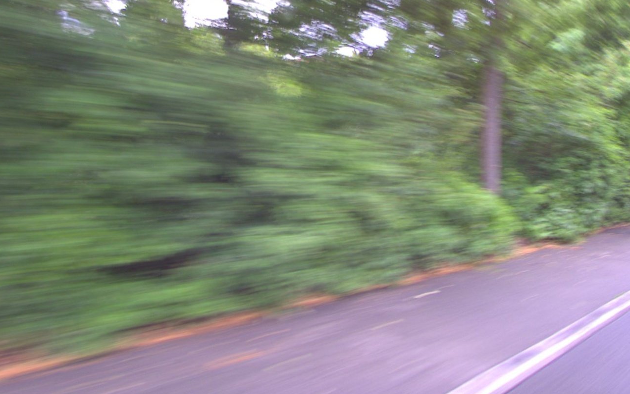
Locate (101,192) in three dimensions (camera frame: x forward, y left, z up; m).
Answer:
(3.47, 1.58, 0.03)

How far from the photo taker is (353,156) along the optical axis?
4681mm

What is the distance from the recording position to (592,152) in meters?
10.2

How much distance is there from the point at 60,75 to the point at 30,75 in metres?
0.24

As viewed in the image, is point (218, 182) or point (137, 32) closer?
point (137, 32)

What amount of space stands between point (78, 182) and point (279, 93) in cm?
200

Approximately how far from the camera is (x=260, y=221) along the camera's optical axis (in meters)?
4.75

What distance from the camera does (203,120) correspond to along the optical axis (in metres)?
3.84

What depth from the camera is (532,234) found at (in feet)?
30.9

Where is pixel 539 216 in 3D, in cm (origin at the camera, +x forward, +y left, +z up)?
(976, -421, -34)

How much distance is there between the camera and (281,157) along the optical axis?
432cm

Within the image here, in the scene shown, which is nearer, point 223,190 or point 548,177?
point 223,190

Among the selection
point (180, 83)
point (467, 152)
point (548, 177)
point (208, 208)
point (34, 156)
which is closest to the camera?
point (34, 156)

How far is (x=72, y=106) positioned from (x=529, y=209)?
28.3 feet

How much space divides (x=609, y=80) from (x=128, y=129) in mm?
11226

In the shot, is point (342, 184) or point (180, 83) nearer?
point (180, 83)

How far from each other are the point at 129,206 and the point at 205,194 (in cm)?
62

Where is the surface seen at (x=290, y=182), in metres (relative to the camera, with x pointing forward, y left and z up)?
(4.21, 0.22, 0.12)

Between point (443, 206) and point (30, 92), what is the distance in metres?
5.13

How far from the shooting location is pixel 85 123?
3396 mm

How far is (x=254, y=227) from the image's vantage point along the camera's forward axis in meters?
4.52

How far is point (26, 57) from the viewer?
10.0ft

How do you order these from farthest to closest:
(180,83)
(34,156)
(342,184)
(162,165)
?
(342,184), (180,83), (162,165), (34,156)
